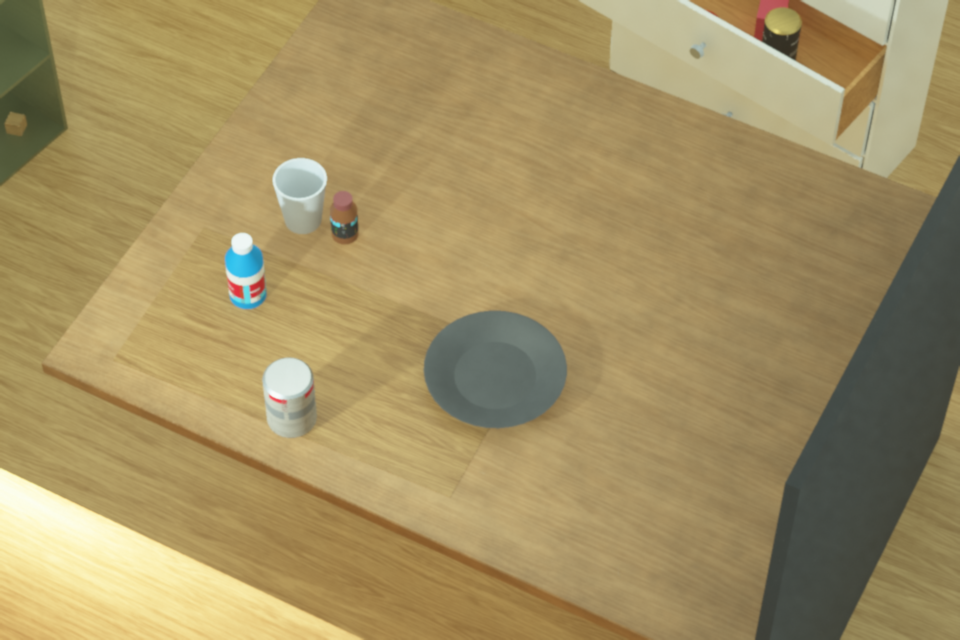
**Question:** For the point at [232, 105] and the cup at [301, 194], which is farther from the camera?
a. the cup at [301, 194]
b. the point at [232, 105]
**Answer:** b

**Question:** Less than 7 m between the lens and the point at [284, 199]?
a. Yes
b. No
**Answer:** a

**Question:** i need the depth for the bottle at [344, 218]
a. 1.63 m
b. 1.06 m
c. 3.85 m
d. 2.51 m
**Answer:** c

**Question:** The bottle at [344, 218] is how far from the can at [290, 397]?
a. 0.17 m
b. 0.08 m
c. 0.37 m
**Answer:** c

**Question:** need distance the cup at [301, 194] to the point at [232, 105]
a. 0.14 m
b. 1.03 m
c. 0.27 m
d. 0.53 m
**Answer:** b

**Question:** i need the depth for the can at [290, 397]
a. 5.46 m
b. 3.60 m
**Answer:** b

